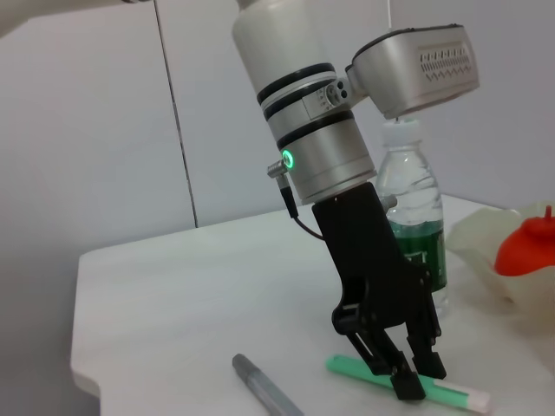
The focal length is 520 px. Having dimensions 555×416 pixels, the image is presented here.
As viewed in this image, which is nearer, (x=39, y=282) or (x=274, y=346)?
(x=274, y=346)

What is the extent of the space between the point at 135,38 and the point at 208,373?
59.8 centimetres

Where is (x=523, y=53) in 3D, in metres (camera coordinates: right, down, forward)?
(0.310, -0.202, 0.686)

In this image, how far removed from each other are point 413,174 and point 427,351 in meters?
0.149

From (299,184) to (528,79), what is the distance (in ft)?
1.568

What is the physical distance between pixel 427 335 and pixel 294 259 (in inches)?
12.99

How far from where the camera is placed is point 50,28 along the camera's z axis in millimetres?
796

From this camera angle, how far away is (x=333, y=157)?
33.7 centimetres

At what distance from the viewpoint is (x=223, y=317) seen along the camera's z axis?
0.534 m

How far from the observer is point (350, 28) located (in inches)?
37.18

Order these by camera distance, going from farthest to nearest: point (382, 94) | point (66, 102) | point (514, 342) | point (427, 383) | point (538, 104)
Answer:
point (66, 102), point (538, 104), point (514, 342), point (427, 383), point (382, 94)

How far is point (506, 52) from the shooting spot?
2.343 ft

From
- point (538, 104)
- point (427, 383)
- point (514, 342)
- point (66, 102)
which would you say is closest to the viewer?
point (427, 383)

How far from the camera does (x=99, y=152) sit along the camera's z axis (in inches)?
33.41

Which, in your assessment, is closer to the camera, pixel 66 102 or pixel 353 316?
pixel 353 316

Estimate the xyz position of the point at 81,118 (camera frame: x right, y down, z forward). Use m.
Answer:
(-0.318, -0.143, 0.832)

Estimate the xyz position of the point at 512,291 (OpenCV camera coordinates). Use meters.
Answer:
(0.188, 0.068, 0.435)

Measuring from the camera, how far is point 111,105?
844 millimetres

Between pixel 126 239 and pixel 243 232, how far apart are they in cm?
20.5

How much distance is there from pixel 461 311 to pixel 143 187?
1.893 feet

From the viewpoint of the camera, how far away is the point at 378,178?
1.526ft

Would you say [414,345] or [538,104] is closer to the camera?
[414,345]

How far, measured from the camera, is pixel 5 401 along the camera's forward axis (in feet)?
2.847
